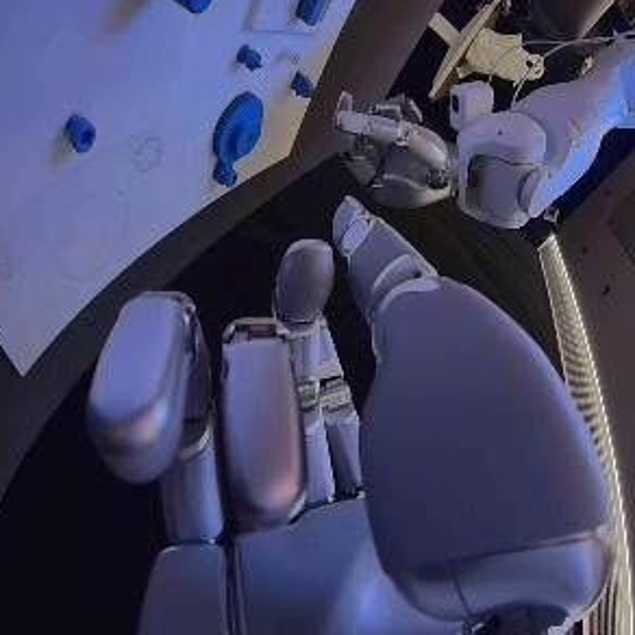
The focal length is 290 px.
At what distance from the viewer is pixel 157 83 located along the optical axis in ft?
0.517

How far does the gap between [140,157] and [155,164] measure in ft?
0.063

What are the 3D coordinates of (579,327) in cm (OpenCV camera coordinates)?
(180.6, 4.5, 149.3)

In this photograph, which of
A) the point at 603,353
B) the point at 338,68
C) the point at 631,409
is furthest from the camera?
the point at 603,353

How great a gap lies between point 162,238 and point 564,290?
2.594 metres

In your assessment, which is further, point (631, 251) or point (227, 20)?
point (631, 251)

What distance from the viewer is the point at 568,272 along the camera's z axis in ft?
5.930

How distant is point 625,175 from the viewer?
1.526 m

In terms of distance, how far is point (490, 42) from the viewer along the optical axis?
3.578 feet

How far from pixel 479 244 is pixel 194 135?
1918 mm

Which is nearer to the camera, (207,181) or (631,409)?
(207,181)

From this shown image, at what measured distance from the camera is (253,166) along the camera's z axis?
35.2 centimetres

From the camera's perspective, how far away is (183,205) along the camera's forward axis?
27.3 centimetres

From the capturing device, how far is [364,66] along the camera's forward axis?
432 mm

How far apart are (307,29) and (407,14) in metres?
0.310

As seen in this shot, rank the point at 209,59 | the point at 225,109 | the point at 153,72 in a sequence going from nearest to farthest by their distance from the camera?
1. the point at 153,72
2. the point at 209,59
3. the point at 225,109

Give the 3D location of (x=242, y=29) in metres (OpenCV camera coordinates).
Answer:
(-0.067, -0.175, 0.185)

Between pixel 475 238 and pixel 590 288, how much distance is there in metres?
1.008

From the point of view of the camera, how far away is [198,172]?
0.263 meters

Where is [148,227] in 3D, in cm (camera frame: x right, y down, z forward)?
(-15.3, -6.4, 24.2)

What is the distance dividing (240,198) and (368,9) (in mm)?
268

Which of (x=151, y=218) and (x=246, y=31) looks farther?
(x=151, y=218)

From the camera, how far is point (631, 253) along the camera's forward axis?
4.118 ft
